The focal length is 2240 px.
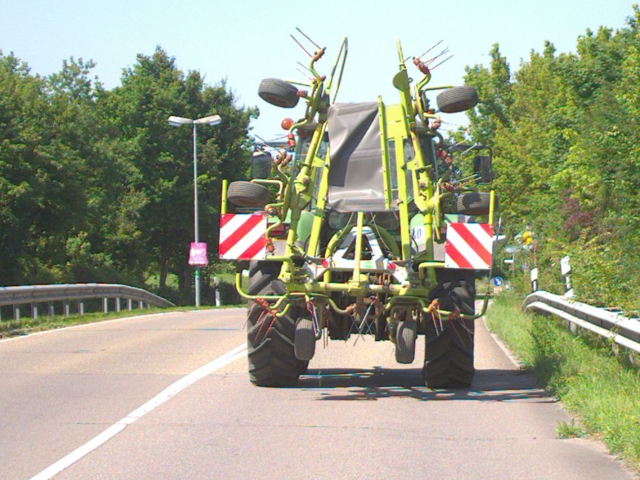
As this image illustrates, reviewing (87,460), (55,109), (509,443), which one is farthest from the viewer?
(55,109)

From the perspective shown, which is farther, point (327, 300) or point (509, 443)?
point (327, 300)

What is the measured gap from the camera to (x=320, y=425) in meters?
18.7

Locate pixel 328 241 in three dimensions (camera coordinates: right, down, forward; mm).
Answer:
(79, 15, 20778)

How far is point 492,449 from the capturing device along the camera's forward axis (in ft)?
54.9

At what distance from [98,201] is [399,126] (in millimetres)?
57848

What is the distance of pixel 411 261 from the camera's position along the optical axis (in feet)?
71.1

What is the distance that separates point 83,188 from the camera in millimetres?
71565

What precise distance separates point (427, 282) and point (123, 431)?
4011 mm

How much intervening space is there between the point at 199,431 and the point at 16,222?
50.9 meters

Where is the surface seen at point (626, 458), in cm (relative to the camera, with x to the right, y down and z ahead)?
(217, 154, 1574)

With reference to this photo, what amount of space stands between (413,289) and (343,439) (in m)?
3.70

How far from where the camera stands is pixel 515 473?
14781mm

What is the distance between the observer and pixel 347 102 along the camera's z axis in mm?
21290

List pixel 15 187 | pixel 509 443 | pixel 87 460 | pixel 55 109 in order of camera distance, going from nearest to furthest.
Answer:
pixel 87 460
pixel 509 443
pixel 15 187
pixel 55 109

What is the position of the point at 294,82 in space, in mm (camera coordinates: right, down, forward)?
(-238, -1465, 20974)

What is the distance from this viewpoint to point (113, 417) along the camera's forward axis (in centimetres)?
1915

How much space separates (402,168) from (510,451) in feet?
14.0

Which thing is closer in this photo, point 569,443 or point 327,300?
point 569,443

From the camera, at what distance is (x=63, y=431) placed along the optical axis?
1774cm

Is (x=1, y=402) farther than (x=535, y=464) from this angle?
Yes

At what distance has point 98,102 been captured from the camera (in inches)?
3040

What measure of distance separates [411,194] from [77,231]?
190 ft
